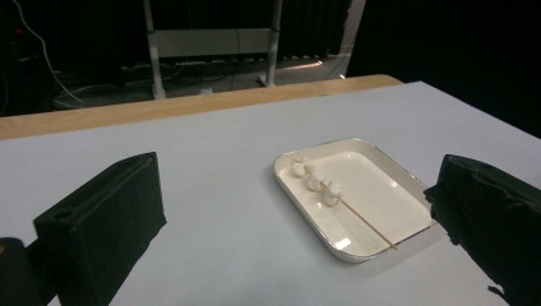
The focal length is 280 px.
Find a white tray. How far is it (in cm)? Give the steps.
Position in the image: (384, 194)
Endpoints: (322, 144), (396, 244)
Size in pixels = sqrt((396 - 322)^2 + (244 - 144)^2) = 124 px
Physical size: about 14.5 cm
Distance = focal length * physical size / size in pixels = 280 * 14.5 / 124 = 32.7 cm
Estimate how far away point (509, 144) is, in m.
0.45
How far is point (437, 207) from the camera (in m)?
0.09
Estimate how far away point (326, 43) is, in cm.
246.7
